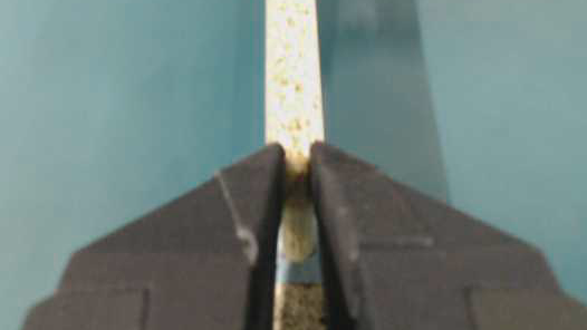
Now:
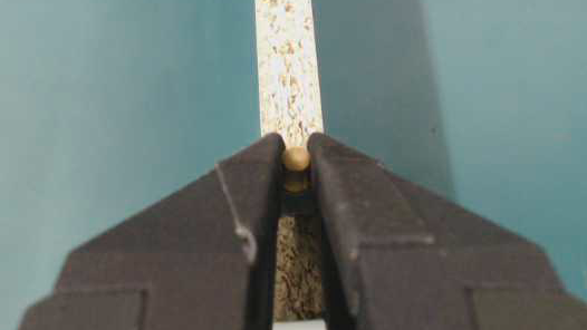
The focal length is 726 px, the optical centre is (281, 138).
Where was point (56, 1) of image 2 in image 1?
[97, 189]
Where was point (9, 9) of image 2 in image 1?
[54, 194]
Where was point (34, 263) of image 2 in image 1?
out of view
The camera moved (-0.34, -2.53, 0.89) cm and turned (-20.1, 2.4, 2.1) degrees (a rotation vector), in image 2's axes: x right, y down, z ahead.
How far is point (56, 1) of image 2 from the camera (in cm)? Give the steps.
Same point in image 1: (97, 189)
Lens distortion: small
Without the rotation = (97, 189) rotated by (20.1, -2.4, -2.1) degrees = (54, -64)
Disparity in y = -64 − 1 = -65 px
Pixels from centre = -64 − 138 = -202 px
Depth = (focal length × move down − pixels from centre × move ahead) / disparity = (726 × (-2.53) − (-202) × 0.89) / (-65) = (-1836.78 − (-179.78)) / (-65) = -1657 / (-65) = 25.5 cm
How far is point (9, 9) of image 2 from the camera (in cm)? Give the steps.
Same point in image 1: (54, 194)
Lens distortion: small
Without the rotation = (54, 194) rotated by (20.1, -2.4, -2.1) degrees = (9, -57)
Disparity in y = -57 − 9 = -66 px
Pixels from centre = -57 − 138 = -195 px
Depth = (focal length × move down − pixels from centre × move ahead) / disparity = (726 × (-2.53) − (-195) × 0.89) / (-66) = (-1836.78 − (-173.55)) / (-66) = -1663.23 / (-66) = 25.2 cm
